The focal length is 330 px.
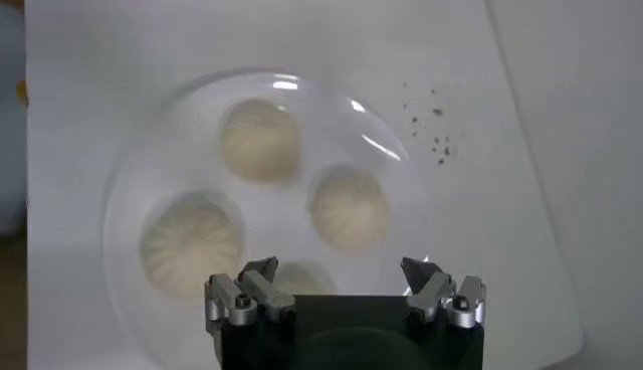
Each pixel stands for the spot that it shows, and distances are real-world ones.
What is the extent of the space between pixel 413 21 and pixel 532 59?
0.627 ft

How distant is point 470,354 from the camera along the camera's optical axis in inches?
5.25

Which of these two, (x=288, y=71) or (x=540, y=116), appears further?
(x=540, y=116)

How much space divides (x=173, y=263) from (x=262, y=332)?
188 millimetres

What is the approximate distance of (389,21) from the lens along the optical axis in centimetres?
41.6

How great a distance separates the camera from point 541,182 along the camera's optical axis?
1.420 feet

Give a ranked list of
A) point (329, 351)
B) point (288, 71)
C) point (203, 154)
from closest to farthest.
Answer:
point (329, 351)
point (203, 154)
point (288, 71)

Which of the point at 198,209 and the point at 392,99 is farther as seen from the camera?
the point at 392,99

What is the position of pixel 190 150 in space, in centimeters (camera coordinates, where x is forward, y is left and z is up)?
(31.0, 12.8, 3.4)

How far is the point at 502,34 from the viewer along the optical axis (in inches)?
18.31

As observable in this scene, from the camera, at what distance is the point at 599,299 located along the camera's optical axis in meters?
0.390

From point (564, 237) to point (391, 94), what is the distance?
0.293 meters

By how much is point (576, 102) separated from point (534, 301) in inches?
9.98

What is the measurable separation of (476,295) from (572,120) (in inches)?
14.97

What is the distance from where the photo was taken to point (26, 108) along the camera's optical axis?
0.292 m

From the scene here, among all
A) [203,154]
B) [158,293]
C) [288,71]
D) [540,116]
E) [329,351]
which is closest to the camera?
[329,351]

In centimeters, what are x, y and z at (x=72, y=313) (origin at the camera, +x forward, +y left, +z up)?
(27.3, 21.2, -10.6)

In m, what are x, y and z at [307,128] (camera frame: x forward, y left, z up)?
(0.351, 0.018, 0.062)

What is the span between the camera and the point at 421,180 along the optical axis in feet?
1.256

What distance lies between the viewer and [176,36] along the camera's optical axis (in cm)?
33.9

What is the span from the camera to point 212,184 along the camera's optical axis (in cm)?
31.6

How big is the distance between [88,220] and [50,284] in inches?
2.26
